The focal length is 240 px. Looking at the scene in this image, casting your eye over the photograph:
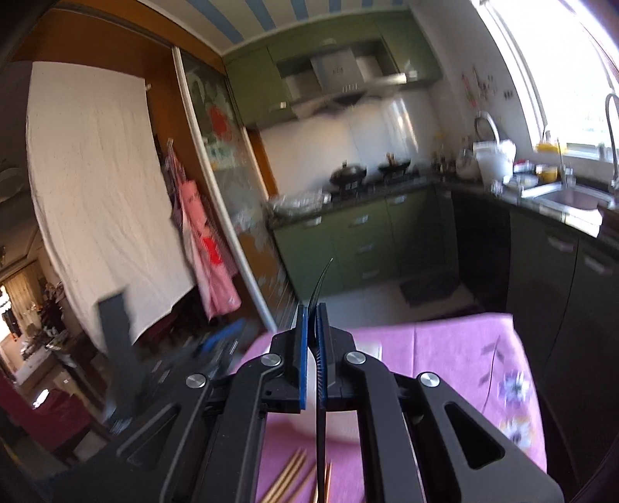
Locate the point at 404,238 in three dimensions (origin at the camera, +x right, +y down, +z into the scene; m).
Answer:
(0.738, -0.125, 1.702)

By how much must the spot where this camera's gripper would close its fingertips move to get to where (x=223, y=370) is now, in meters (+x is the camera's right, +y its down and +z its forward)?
(-0.062, 0.047, 0.022)

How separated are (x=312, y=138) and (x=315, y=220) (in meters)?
0.86

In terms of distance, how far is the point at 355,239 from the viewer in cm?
175.3

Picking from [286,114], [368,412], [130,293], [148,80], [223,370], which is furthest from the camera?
[286,114]

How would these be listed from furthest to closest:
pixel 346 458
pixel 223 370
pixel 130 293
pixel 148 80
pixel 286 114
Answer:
pixel 286 114, pixel 148 80, pixel 130 293, pixel 346 458, pixel 223 370

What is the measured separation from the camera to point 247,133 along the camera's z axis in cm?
181.7

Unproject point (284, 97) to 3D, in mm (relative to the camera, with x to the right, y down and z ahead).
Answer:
(-180, -1238, 1574)

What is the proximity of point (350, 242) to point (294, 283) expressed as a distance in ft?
1.91

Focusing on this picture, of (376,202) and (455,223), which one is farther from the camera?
(376,202)

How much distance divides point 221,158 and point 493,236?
1.60 meters

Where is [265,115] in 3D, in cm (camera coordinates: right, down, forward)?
(-33.2, -110.7, 164.4)

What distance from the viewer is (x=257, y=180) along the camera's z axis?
1.86m

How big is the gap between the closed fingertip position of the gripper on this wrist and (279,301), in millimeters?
1591

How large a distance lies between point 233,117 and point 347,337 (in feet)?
6.57

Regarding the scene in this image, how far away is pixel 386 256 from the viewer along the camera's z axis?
5.835 ft

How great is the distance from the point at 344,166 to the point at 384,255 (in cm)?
76.4

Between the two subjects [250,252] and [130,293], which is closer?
[130,293]

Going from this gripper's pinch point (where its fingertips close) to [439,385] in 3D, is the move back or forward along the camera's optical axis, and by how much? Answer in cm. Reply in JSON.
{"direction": "back", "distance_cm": 7.0}

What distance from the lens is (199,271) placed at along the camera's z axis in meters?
1.23

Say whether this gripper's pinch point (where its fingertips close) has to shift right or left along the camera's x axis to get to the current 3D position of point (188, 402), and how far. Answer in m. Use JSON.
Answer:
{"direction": "left", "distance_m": 0.037}

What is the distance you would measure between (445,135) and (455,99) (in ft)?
1.48

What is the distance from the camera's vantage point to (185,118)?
1.06 m

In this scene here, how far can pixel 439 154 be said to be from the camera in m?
1.78

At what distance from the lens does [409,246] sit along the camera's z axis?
5.648 feet

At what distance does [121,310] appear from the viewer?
12.5 centimetres

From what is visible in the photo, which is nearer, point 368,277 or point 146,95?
point 146,95
